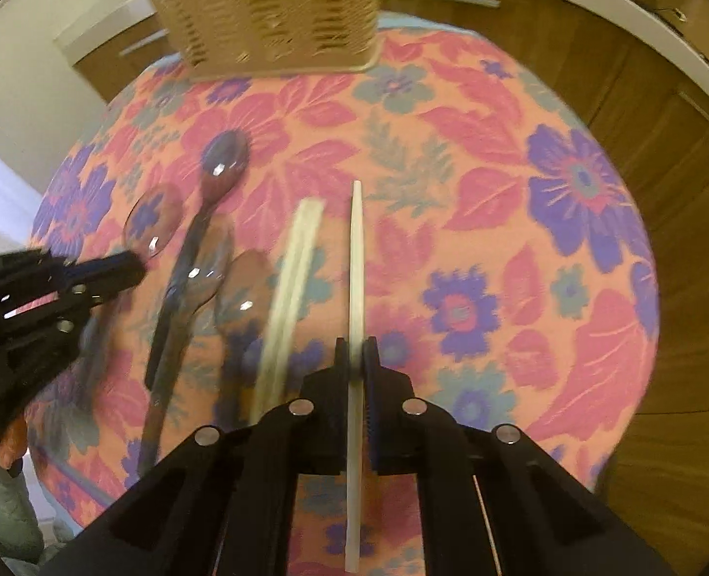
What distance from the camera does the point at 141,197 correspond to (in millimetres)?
177

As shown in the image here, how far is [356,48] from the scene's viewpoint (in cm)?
17.4

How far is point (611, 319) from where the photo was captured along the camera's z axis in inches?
5.03

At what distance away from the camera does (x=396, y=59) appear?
196 millimetres

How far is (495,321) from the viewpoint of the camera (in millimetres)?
136

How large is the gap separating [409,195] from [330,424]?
0.125 m

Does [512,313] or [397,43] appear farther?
[397,43]

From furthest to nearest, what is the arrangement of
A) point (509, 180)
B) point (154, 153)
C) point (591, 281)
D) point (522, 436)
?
point (154, 153), point (509, 180), point (591, 281), point (522, 436)

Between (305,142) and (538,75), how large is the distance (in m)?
0.412

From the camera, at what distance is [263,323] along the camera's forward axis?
0.475 feet

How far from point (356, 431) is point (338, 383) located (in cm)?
4.5

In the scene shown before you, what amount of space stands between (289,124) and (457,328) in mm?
167

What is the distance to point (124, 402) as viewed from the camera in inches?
5.41

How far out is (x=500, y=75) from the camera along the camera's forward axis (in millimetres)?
185

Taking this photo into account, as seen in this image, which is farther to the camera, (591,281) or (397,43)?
(397,43)

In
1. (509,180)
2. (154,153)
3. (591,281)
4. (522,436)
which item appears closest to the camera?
(522,436)

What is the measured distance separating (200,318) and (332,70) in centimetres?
20.4

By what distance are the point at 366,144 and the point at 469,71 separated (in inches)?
4.99

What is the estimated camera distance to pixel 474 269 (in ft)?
0.472

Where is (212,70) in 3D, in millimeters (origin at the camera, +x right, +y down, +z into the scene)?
(-132, -198, 200)

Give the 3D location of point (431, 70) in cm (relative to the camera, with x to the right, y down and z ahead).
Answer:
(6.2, -17.2, 18.8)

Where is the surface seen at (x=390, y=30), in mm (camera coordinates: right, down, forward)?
(35, -249, 211)

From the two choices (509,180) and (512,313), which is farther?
(509,180)
